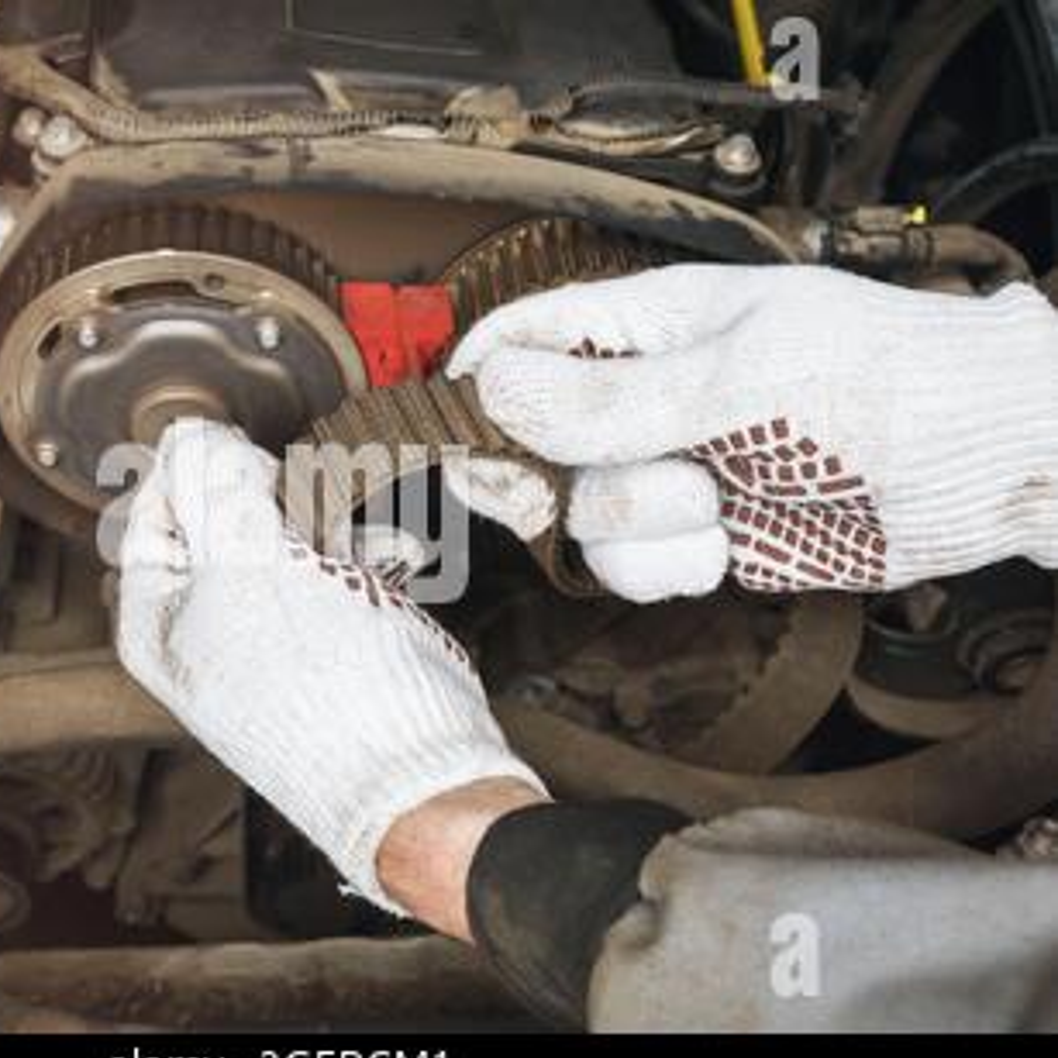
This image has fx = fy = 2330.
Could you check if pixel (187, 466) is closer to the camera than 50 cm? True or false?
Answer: false
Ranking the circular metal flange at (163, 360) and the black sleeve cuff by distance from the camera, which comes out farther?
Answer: circular metal flange
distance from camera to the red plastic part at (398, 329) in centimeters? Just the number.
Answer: 93.6
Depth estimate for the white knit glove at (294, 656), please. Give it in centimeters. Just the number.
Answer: 82.4
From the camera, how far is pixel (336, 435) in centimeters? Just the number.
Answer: 89.3
